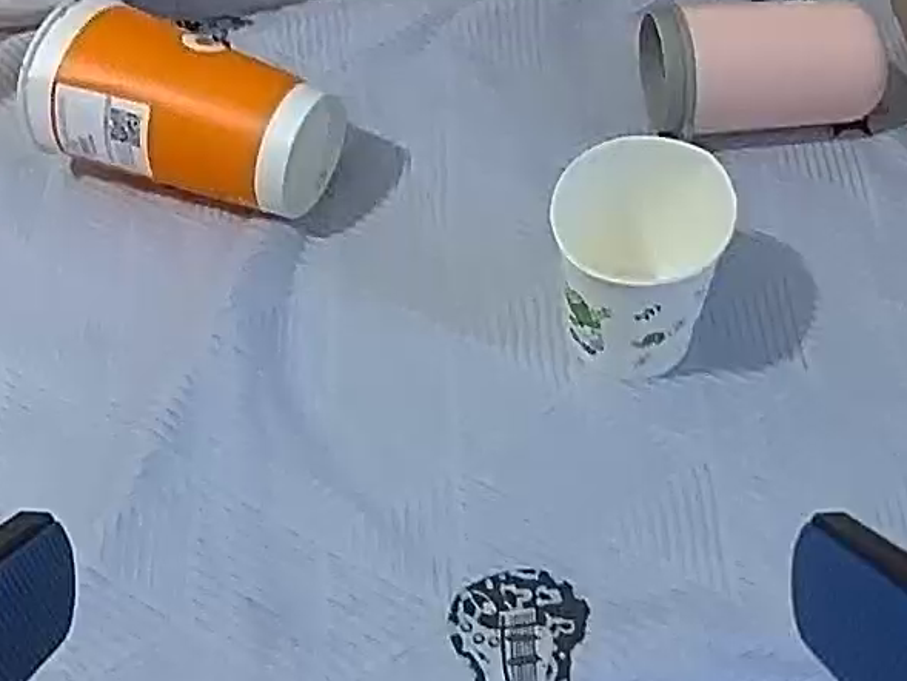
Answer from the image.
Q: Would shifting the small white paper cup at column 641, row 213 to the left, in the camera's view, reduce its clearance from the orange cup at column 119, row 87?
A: Yes
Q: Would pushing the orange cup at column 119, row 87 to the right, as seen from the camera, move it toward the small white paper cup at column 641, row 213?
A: Yes
